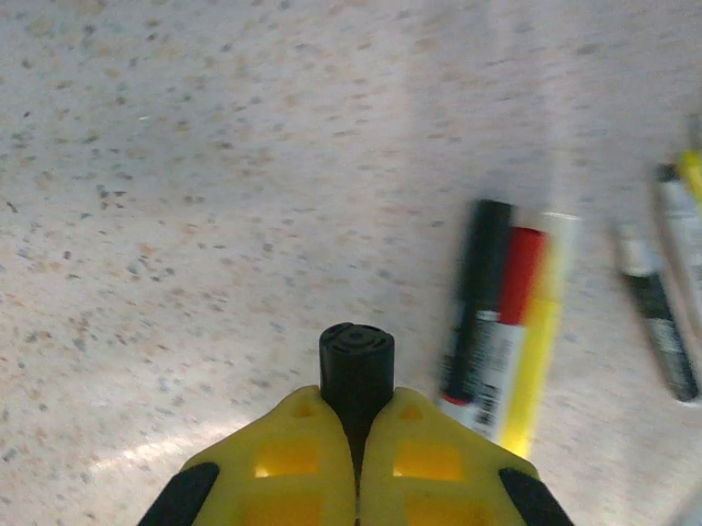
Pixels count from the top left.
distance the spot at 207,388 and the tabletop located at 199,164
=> 7.5 centimeters.
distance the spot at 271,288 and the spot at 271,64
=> 7.0 centimeters.
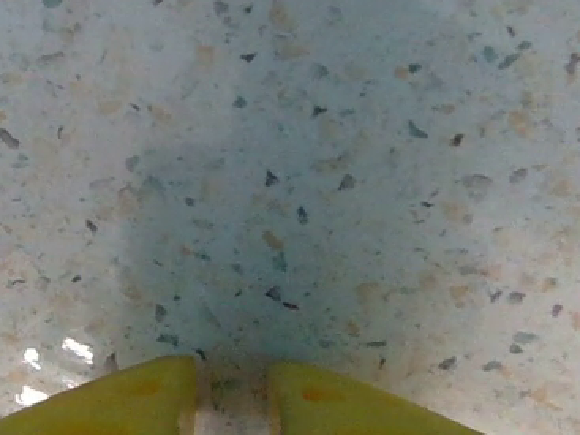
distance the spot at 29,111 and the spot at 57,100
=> 0.5 centimeters.
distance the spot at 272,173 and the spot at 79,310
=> 3.7 centimeters.
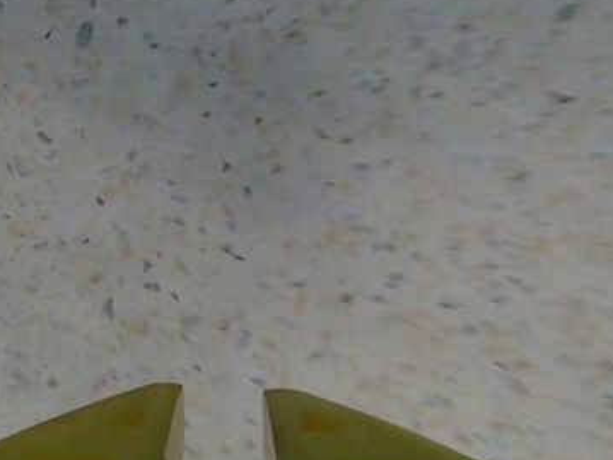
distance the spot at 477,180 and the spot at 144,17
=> 7.5 centimeters.
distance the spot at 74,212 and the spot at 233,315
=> 4.0 centimeters.
